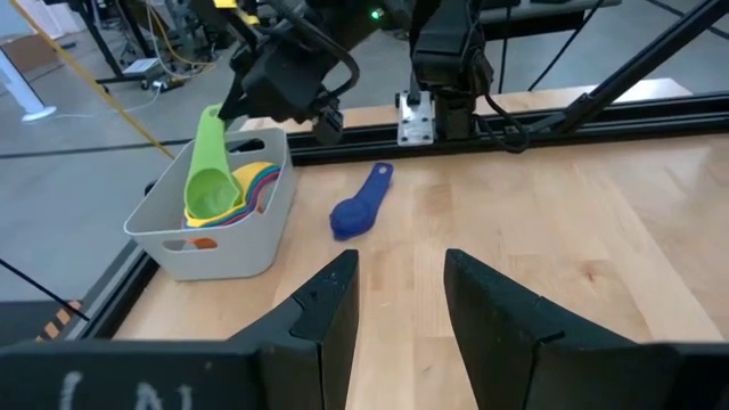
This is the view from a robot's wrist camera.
After spinning the image a full circle, would the grey basket @ [216, 232] lie right or left of centre?
Answer:
left
If a divider were set up midway between the green cup @ [207, 181] and the dark blue cup @ [358, 207], which compartment would the green cup @ [207, 181] end up in, from the camera's view: right or left?
Answer:
left
Moving sideways at a steady speed, the green cup @ [207, 181] would exit the picture slowest by heading which way, right or left?
Answer:
right
